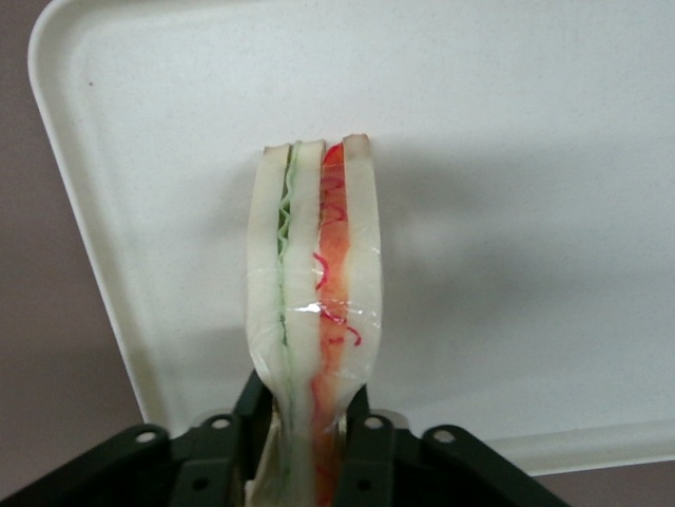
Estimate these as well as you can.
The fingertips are 2 in off the work surface.
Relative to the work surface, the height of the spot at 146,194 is 0 in.
